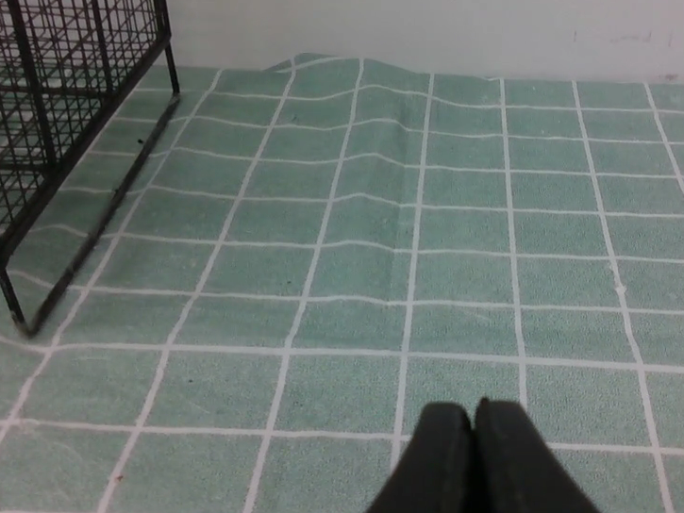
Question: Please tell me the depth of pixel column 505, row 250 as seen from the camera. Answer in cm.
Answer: 42.6

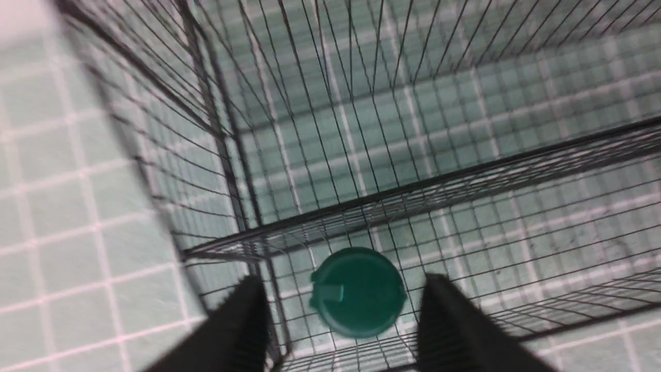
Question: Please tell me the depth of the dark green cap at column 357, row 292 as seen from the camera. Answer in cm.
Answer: 19.0

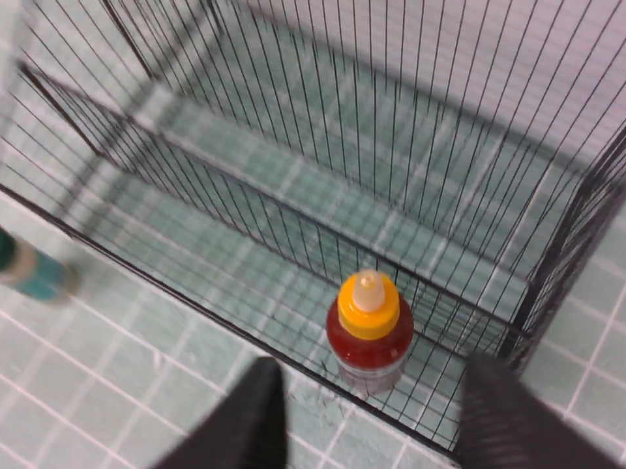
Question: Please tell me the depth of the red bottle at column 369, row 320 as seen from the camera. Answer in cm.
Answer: 30.6

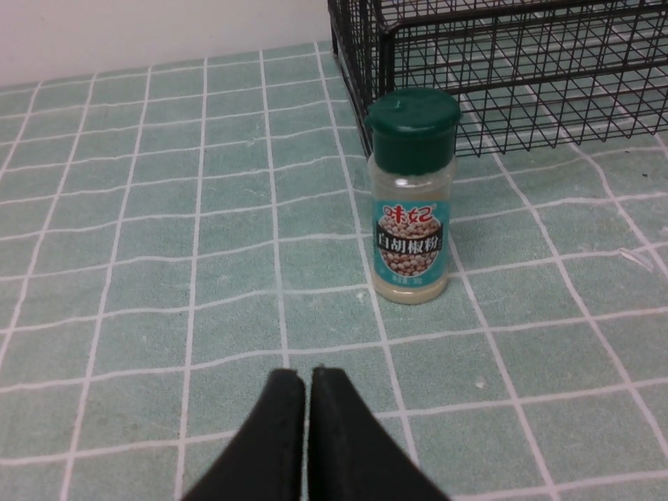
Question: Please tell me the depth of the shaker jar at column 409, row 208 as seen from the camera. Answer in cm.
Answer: 27.2

